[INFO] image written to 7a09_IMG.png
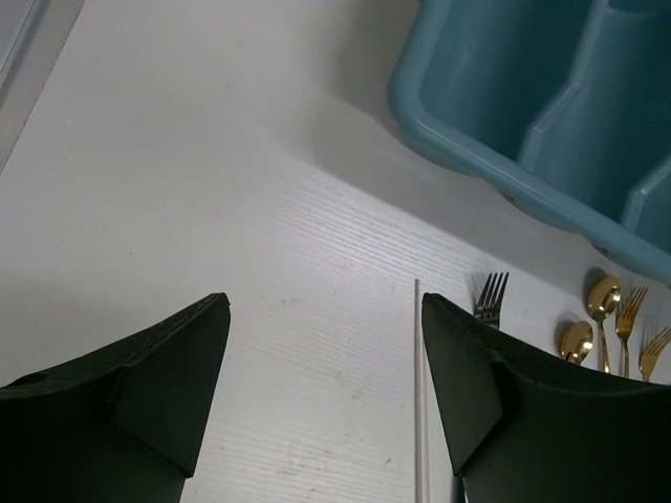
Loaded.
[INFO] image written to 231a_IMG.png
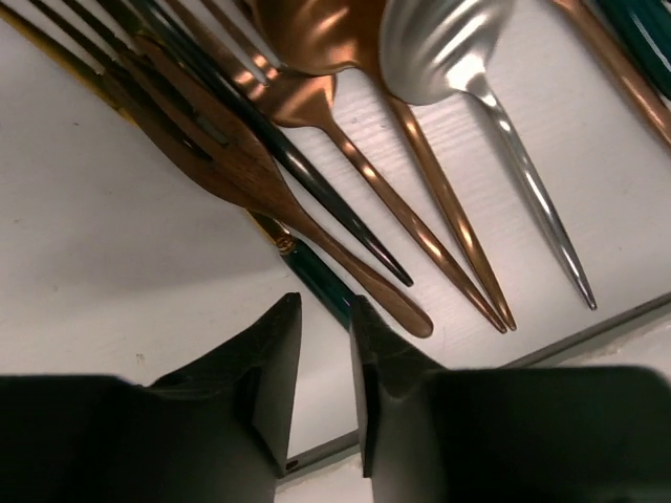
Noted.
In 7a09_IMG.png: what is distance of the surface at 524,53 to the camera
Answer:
35.2 cm or so.
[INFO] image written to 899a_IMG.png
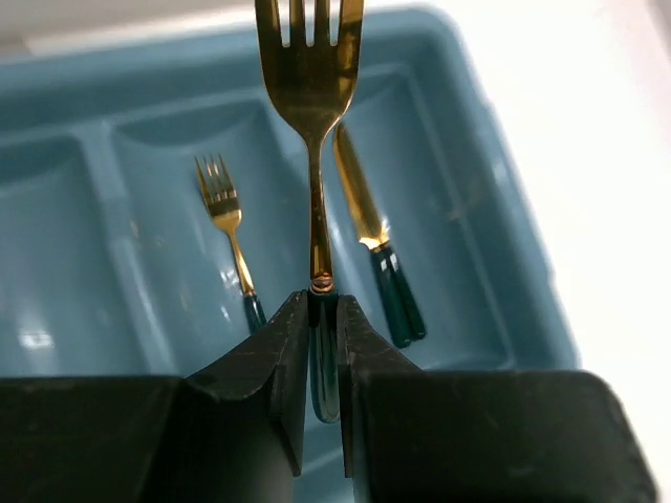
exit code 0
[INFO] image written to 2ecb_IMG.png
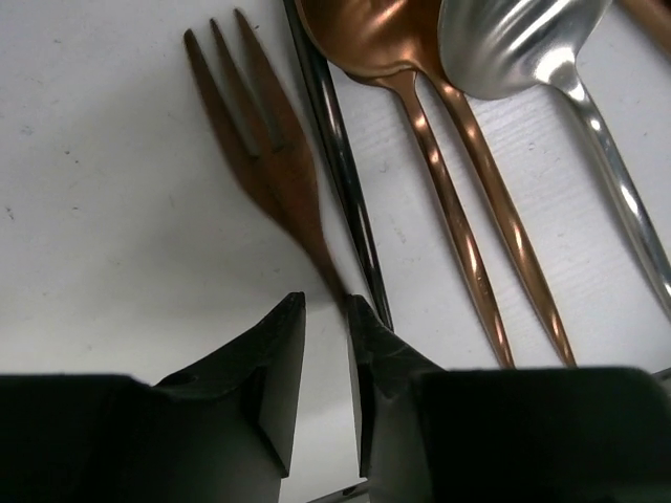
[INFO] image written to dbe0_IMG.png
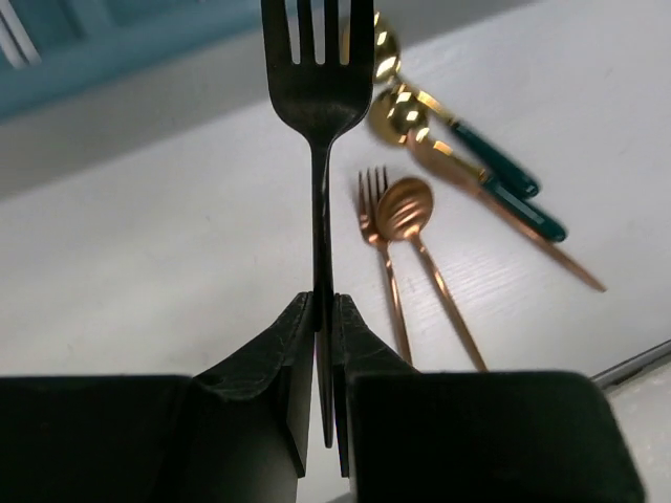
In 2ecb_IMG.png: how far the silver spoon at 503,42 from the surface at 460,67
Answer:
That's roughly 1.1 cm.
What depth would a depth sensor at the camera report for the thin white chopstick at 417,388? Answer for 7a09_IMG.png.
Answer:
Close to 34.5 cm.
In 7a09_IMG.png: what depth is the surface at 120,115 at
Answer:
About 27.4 cm.
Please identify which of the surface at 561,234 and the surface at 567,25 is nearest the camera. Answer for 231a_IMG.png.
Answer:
It looks like the surface at 567,25 is nearer.
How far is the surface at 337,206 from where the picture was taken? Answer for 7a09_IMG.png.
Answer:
Maybe 32.3 cm.
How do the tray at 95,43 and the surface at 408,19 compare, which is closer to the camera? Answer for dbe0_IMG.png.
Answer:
The closer one is the tray at 95,43.
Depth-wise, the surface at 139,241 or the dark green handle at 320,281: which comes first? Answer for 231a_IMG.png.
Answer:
The surface at 139,241 is the nearer one.
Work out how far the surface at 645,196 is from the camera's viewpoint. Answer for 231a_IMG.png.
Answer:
I'd estimate 19.3 cm.
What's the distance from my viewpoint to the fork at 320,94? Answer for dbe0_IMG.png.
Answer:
The depth is 10.4 cm.
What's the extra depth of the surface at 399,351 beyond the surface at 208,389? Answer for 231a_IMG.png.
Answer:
Something like 2.4 cm.
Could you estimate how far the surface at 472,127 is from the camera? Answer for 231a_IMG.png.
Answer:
The depth is 15.0 cm.
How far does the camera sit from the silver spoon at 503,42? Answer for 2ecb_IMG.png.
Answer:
Depth: 10.0 cm.
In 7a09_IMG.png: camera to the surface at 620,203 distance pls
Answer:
I'd estimate 35.8 cm.
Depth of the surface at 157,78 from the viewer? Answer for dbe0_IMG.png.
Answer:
Close to 27.4 cm.
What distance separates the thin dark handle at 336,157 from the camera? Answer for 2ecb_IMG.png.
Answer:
About 12.2 cm from the camera.
